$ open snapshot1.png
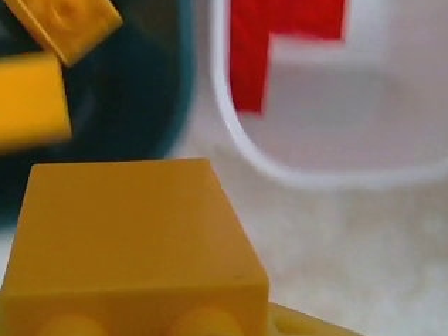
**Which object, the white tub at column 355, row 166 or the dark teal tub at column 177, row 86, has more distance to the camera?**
the white tub

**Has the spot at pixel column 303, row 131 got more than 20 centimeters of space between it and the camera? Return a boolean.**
true

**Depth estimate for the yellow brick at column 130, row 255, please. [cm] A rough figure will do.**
about 7 centimeters

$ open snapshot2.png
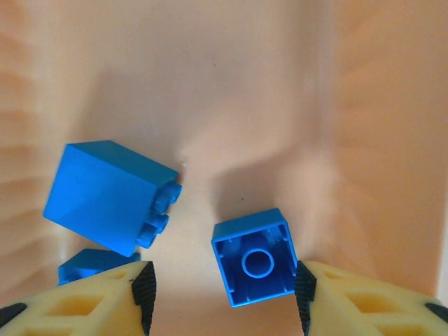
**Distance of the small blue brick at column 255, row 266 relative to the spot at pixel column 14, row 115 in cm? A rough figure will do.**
about 13 centimeters

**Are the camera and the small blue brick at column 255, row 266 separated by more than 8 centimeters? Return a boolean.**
true

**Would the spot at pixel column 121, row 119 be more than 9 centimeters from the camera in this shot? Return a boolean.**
true

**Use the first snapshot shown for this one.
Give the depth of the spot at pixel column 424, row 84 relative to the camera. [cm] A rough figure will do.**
about 32 centimeters

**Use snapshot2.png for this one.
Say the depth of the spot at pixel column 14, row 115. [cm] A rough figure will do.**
about 12 centimeters

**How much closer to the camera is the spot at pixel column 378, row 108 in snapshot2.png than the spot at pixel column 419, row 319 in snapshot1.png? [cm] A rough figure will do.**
29 centimeters

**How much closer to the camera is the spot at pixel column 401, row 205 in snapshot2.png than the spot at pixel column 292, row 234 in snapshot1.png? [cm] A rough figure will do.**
24 centimeters

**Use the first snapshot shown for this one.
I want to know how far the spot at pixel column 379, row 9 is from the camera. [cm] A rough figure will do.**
about 33 centimeters

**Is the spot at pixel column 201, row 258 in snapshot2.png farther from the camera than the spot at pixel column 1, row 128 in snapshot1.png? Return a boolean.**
false

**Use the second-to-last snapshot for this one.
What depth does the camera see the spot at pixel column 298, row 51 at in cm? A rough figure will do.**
about 31 centimeters

